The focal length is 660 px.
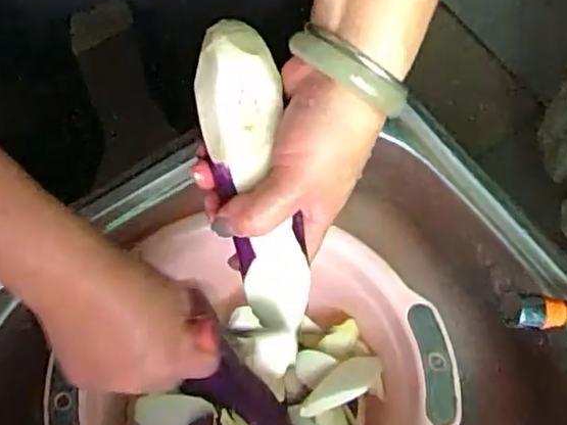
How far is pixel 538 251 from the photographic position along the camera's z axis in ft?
1.543

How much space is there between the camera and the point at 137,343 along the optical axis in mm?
369

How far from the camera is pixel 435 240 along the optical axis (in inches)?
23.01

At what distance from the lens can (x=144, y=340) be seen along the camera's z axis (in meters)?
0.369

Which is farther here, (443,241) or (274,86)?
(443,241)

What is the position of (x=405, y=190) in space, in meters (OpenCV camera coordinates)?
(0.108, -0.020, 0.592)

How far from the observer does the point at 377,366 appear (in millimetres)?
538

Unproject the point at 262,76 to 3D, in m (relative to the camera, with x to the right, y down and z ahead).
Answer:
(-0.012, -0.074, 0.354)

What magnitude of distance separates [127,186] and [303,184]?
198 millimetres

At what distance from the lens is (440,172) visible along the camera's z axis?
1.638ft

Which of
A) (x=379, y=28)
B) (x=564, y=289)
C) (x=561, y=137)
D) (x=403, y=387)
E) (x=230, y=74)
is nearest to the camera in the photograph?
(x=379, y=28)

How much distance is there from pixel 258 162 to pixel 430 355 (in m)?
0.226

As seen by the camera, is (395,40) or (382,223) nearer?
(395,40)

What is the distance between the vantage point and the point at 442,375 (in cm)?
48.4

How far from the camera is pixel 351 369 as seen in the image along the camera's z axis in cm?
53.1

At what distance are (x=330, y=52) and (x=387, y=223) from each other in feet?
0.939

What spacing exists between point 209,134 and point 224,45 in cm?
4.9

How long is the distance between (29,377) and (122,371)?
123 millimetres

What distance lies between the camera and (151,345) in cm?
37.1

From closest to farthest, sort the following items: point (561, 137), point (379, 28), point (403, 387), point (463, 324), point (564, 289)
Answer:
point (379, 28)
point (564, 289)
point (403, 387)
point (463, 324)
point (561, 137)

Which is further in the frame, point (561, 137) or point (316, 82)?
point (561, 137)

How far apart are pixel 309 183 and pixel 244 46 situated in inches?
3.42

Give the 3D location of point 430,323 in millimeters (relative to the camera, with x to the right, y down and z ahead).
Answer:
(110, 83, 497)
